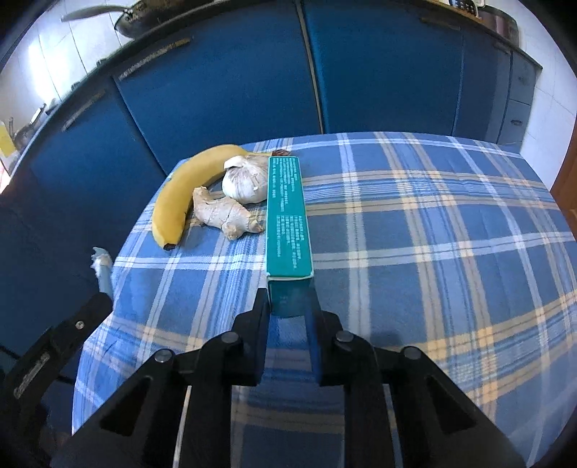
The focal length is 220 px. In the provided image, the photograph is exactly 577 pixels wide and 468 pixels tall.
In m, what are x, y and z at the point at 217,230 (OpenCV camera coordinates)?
(-0.061, -0.007, 0.190)

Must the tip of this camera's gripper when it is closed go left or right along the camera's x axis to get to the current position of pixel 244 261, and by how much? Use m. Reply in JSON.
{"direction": "left", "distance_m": 0.033}

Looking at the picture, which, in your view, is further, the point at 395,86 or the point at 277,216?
the point at 395,86

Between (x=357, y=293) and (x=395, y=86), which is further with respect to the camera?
(x=395, y=86)

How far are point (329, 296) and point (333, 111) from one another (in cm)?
43.9

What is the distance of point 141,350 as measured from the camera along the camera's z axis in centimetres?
13.0

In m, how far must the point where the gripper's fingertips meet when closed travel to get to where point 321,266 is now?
0.033

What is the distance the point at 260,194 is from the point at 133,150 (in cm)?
40.0

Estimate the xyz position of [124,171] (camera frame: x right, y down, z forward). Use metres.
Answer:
(-0.381, -0.155, 0.398)

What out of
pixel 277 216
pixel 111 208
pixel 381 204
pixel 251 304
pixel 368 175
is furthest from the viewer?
pixel 111 208

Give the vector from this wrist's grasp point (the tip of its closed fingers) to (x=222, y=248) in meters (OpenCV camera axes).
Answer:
(-0.054, -0.028, 0.046)

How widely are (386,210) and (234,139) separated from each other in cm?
38.0

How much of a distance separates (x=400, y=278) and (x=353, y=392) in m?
0.098

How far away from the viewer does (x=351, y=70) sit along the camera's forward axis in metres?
0.353

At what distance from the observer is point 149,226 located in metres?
0.223

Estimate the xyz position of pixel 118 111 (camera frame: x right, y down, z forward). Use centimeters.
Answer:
(-34.3, -25.8, 29.5)

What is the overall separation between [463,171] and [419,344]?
18.5cm

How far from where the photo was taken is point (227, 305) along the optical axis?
0.469 feet

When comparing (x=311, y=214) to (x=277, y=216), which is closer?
(x=277, y=216)

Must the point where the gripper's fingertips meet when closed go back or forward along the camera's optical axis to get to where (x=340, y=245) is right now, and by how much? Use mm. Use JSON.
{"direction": "forward", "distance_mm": 25}

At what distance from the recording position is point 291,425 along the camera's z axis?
0.088 metres

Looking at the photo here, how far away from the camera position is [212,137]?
1.358 ft

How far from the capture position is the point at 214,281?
0.517 ft

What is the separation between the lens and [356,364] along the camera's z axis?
0.197 feet

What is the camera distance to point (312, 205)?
0.183 metres

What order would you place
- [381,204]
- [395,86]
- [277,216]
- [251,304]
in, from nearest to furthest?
[277,216]
[251,304]
[381,204]
[395,86]

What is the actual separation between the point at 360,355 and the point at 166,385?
63 millimetres
